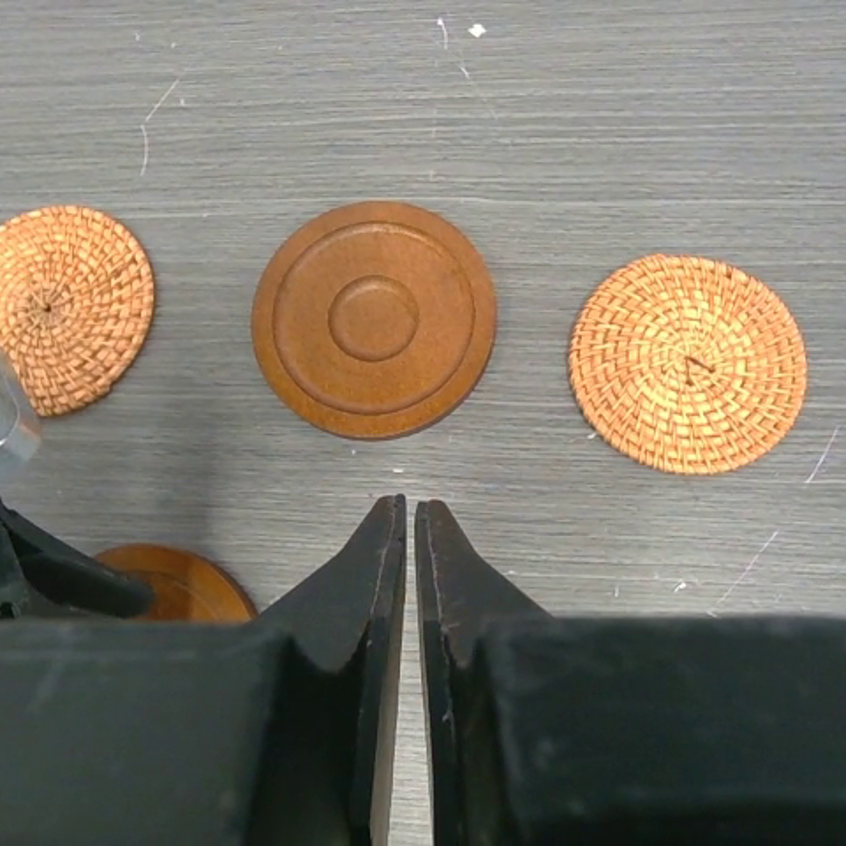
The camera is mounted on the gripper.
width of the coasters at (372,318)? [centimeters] 10.8 cm
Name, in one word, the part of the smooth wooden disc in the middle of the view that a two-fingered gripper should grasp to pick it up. Rim
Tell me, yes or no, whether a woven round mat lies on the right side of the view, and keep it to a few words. Yes, one does.
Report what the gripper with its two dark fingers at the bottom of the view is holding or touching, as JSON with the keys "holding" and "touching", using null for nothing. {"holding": null, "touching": null}
